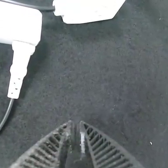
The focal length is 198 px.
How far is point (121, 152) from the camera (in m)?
0.102
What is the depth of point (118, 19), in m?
0.182
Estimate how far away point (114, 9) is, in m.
0.149
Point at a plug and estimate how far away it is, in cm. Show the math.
Location: (19, 74)
Opposite edges: (13, 98), (24, 43)
Apparent size = sqrt((24 - 13)^2 + (98 - 43)^2) = 56 px
Real size ≈ 3.8 cm
Depth = focal length * real size / apparent size = 198 * 3.8 / 56 = 13.4 cm
